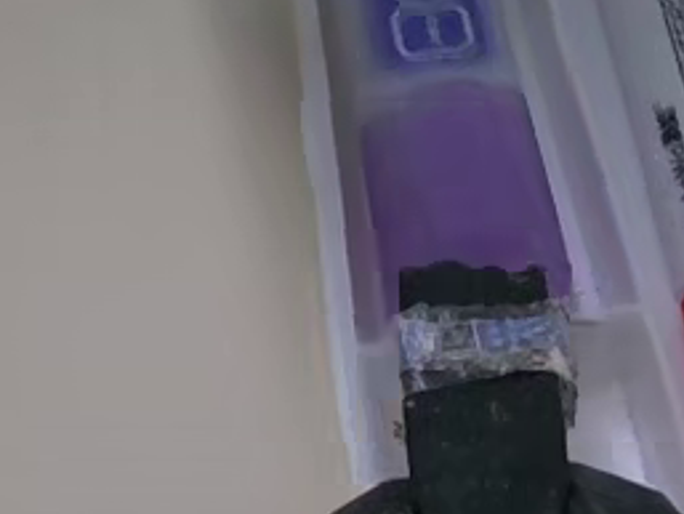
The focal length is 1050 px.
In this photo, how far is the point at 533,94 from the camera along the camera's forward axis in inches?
6.89

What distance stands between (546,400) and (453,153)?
0.198 feet

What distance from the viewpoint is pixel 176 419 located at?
0.151 metres

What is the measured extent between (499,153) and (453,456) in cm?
6.7

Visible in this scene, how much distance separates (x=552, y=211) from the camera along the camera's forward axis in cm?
14.7

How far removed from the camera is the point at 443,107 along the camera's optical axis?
0.513 feet

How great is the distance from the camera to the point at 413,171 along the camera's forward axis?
5.91 inches

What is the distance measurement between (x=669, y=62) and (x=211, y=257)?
0.255 ft

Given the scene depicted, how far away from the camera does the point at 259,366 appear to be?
0.509 feet

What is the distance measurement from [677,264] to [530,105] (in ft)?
0.129

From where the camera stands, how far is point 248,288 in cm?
16.4

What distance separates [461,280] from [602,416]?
0.044 meters

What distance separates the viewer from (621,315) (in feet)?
0.490

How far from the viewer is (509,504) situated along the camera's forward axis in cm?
8.9

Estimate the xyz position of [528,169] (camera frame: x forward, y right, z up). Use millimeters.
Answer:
(150, 26, 12)

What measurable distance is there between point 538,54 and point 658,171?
1.32 inches

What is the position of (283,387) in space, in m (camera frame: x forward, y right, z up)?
(0.153, -0.008, -0.019)

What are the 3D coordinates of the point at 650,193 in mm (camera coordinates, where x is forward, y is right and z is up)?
(160, 47, 10)
